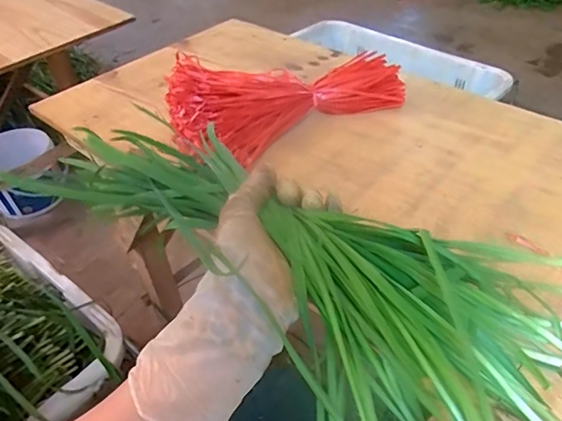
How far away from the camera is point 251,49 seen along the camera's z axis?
0.888 m

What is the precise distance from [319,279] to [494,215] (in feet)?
1.053

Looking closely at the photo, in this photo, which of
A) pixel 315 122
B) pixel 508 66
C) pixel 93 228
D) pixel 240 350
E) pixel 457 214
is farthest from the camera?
pixel 508 66

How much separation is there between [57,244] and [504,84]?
132.3cm

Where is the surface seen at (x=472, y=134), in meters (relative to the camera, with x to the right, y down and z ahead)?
(0.260, -0.104, 0.642)

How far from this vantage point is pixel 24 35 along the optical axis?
1.034m

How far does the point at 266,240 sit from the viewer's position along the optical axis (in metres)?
0.309

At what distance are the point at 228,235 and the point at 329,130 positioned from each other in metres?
0.384

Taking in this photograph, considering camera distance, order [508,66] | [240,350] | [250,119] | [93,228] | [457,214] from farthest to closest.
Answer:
[508,66], [93,228], [250,119], [457,214], [240,350]

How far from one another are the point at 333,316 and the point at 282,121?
0.391 metres

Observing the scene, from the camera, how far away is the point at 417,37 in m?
2.439

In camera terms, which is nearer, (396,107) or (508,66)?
(396,107)

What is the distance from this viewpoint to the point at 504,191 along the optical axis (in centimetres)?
56.0

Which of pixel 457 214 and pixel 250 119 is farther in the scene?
pixel 250 119

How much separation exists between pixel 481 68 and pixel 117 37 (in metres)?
1.816

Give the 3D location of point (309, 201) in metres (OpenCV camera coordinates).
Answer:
(0.019, -0.006, 0.327)

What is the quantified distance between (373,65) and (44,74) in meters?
1.749

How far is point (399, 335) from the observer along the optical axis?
0.276 metres

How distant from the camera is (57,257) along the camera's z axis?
1.331 metres

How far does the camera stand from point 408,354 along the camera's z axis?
0.271 meters

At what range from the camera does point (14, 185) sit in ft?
4.407

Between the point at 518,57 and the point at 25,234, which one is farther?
the point at 518,57

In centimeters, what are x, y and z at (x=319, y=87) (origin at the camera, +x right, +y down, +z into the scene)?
(5.5, -17.4, 66.7)
